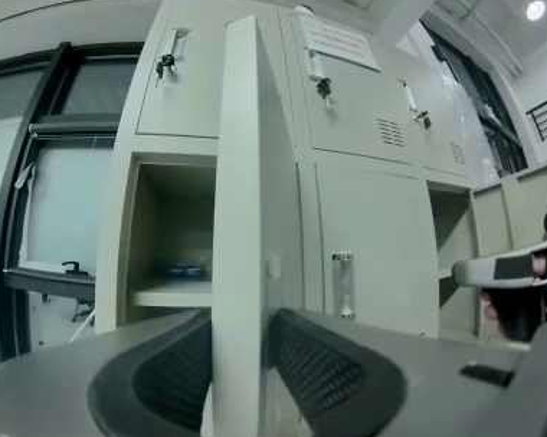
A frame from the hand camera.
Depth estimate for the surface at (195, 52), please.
33.8cm.

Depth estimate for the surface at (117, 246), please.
25.3cm.

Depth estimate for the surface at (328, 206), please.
35.5cm.

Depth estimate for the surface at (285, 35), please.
41.4cm.

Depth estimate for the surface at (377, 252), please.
36.9cm.

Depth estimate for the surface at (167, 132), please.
30.0cm.

